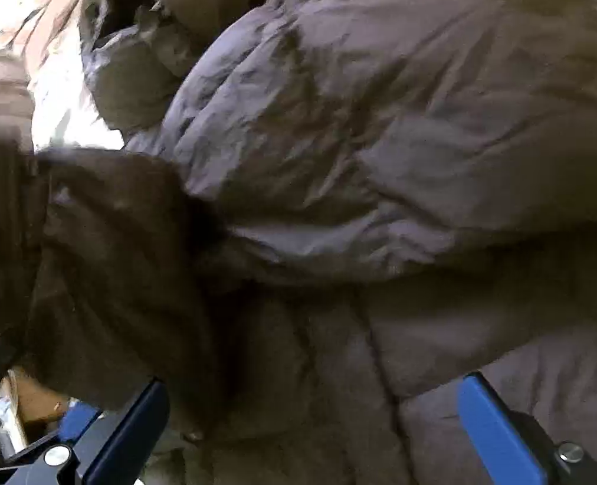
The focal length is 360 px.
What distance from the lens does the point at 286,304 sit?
224 millimetres

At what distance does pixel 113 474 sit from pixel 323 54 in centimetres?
17.4

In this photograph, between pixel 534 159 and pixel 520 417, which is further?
pixel 534 159

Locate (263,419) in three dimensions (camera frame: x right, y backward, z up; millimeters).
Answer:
(-25, -227, -120)

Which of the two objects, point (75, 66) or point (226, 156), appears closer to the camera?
point (226, 156)

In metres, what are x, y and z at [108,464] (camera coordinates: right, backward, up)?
(-0.046, -0.066, -0.051)

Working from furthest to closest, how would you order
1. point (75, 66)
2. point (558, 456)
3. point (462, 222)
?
point (75, 66) → point (462, 222) → point (558, 456)

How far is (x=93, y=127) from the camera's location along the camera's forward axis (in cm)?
54.8

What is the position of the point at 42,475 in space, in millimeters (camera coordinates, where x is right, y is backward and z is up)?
(-57, -52, -48)

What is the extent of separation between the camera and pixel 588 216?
10.9 cm

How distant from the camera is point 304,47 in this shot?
15.6 centimetres

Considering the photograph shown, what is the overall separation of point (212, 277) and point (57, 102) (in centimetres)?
83.7

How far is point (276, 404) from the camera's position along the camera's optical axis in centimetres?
22.1

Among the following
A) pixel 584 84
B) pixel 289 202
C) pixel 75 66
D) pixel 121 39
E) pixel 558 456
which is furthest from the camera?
pixel 75 66

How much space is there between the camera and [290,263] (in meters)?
0.185

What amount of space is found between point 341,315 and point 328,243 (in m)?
0.051

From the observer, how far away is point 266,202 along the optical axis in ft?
0.601

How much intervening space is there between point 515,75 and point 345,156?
82 mm

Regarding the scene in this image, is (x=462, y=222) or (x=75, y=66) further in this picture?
(x=75, y=66)

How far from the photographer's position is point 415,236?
0.486 ft

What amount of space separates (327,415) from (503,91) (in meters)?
0.196

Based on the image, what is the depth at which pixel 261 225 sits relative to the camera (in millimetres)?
191

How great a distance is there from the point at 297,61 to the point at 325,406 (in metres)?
0.193
